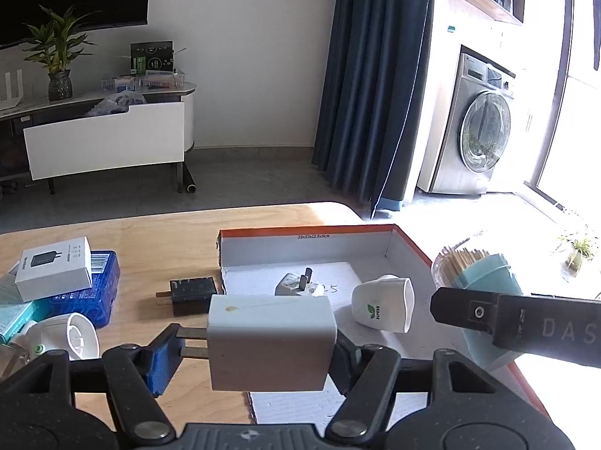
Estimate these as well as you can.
Question: Measured from the camera, is the white charger at (270, 342) closer or farther than the teal box at (3, 313)?
A. farther
B. closer
Answer: B

Question: is the teal box at (3, 313) left or right of the white cup in this picture?
A. right
B. left
Answer: B

Question: Does the teal box at (3, 313) appear to the left or to the right of the black charger at (193, 296) in the frame?
A. right
B. left
Answer: B

